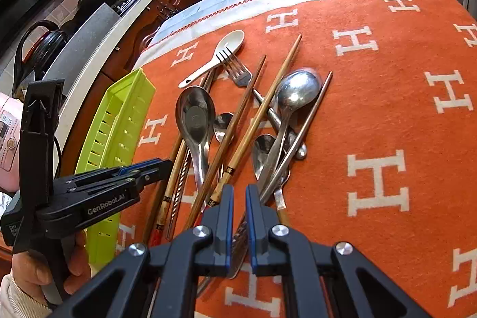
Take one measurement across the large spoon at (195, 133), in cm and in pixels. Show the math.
Real span ≈ 9.5 cm
Edge pixels: (195, 85), (195, 182)
Apparent span = 182 - 85 = 97 px
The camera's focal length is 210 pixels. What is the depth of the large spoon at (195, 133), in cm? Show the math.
Depth = focal length · real span / apparent span = 210 · 9.5 / 97 = 20.6 cm
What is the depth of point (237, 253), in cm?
13.9
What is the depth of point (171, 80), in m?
0.31
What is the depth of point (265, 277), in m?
0.12
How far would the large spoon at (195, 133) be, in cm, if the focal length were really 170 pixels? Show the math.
Depth = focal length · real span / apparent span = 170 · 9.5 / 97 = 16.6 cm
